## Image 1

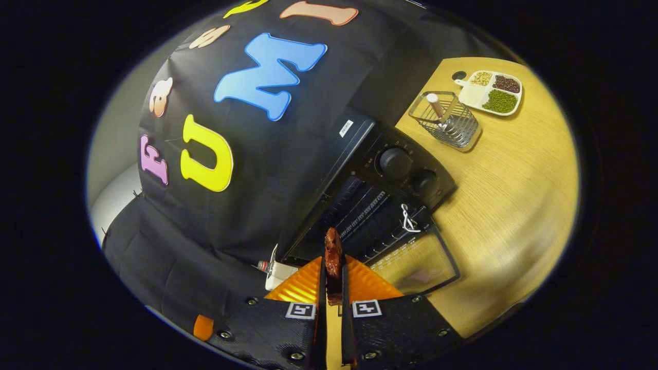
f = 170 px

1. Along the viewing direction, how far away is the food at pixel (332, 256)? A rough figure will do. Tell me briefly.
Somewhere near 12 cm.
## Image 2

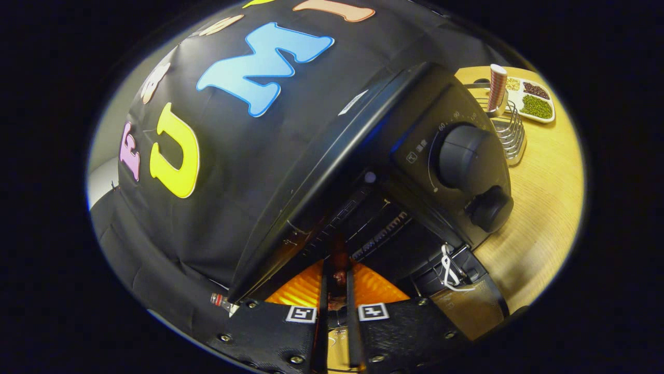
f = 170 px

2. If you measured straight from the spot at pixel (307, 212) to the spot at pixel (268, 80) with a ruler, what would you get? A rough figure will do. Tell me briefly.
Around 43 cm.
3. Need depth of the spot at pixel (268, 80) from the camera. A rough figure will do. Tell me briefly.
31 cm from the camera.
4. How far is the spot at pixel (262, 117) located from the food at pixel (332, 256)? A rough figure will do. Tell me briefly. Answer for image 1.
About 51 cm, straight-line.
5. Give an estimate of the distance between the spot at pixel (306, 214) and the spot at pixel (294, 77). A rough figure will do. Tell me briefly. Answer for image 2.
approx 42 cm
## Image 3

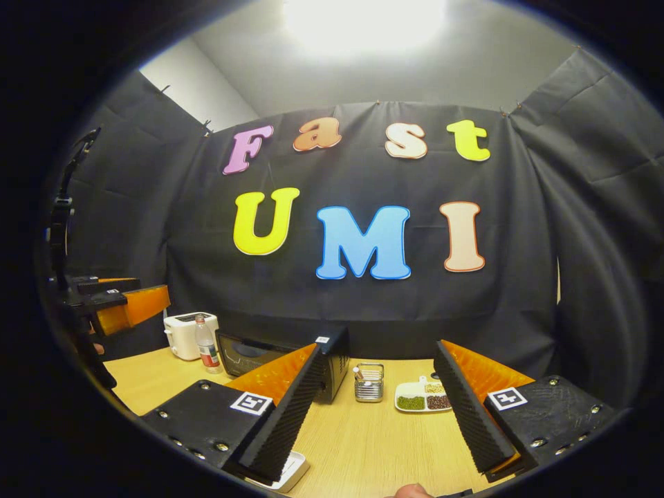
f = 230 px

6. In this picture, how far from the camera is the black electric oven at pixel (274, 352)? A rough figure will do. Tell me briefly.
Estimated at 44 cm.
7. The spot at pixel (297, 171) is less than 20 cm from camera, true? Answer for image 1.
no
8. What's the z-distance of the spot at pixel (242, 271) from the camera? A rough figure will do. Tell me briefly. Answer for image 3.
89 cm or so.
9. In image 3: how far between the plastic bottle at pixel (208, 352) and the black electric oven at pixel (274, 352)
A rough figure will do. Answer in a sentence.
I'd say 25 cm.
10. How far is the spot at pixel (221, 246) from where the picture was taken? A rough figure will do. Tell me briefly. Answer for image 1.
74 cm.
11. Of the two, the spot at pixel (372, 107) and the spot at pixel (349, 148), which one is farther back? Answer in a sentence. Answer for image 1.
I'd go with the spot at pixel (372, 107).
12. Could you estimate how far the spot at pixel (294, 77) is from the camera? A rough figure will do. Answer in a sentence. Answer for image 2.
That's 31 cm.
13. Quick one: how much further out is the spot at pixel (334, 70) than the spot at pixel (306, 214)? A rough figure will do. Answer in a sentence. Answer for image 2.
Depth difference is 24 cm.
